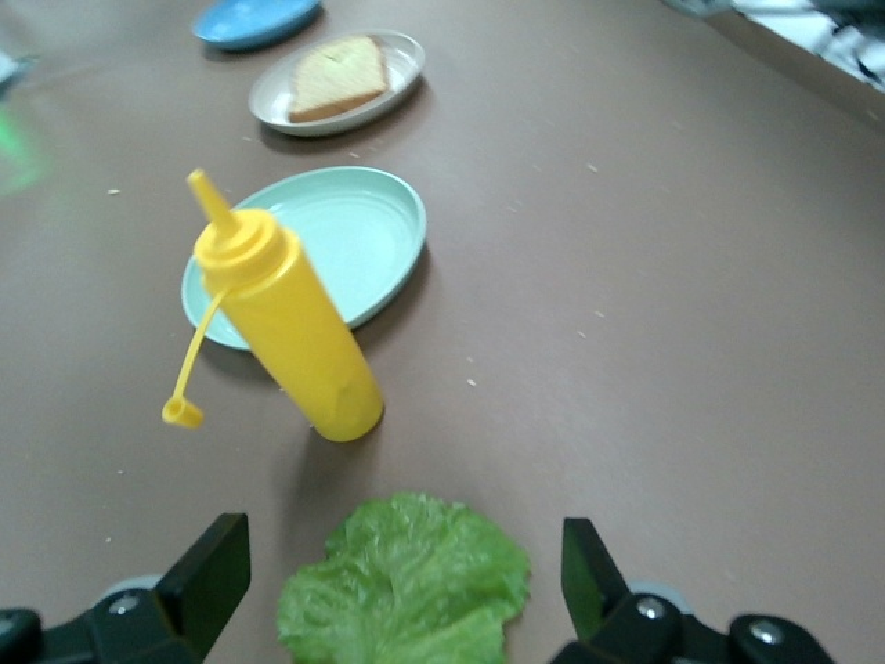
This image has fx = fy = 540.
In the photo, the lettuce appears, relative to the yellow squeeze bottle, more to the right.
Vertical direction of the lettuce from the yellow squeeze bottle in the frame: down
